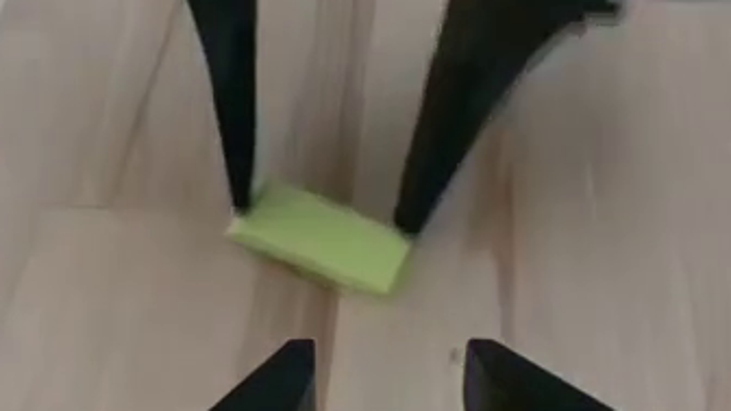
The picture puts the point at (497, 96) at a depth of 19 cm.
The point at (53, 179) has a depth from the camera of 22 cm.
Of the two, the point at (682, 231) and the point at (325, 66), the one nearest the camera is the point at (682, 231).
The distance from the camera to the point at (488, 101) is 19 cm.
